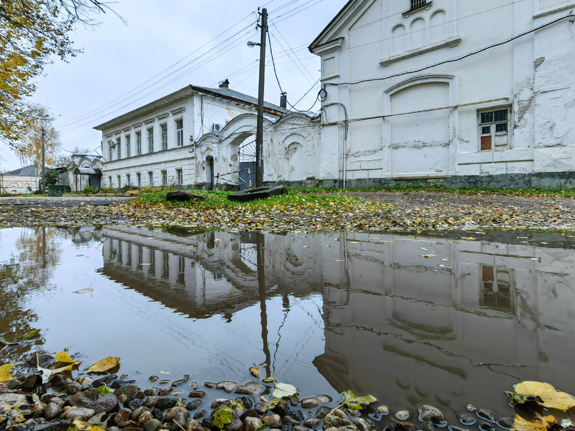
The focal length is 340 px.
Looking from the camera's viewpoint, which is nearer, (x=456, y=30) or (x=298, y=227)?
(x=298, y=227)

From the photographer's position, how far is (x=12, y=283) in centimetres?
294

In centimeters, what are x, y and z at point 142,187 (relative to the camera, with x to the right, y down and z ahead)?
(-1193, -239, 2869)

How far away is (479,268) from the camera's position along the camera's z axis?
10.1 ft

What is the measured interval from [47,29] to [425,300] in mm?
8503

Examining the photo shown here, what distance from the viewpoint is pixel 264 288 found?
2.82m

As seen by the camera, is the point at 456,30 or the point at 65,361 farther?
the point at 456,30

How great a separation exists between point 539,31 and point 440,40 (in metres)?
3.33

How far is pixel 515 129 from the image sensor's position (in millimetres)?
11600

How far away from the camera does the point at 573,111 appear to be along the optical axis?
10.4m

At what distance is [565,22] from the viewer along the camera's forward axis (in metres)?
10.5

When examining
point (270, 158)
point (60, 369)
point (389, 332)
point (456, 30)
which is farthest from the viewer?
point (270, 158)

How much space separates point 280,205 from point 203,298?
600 cm

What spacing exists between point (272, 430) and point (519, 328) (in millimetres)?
1546

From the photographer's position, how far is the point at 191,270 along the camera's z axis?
3.42 m

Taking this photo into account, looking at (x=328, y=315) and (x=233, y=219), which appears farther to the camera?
(x=233, y=219)

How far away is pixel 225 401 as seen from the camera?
1325 millimetres

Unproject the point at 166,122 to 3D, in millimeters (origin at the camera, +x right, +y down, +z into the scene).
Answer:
(-9139, -7120, 26090)

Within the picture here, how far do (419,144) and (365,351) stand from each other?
13.7m

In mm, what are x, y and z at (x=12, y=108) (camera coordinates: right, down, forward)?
(-7007, -2739, 8957)

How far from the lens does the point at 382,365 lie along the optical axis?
62.0 inches

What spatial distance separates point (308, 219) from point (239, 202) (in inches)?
135

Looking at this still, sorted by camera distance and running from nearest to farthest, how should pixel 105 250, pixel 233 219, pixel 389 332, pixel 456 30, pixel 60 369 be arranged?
pixel 60 369
pixel 389 332
pixel 105 250
pixel 233 219
pixel 456 30
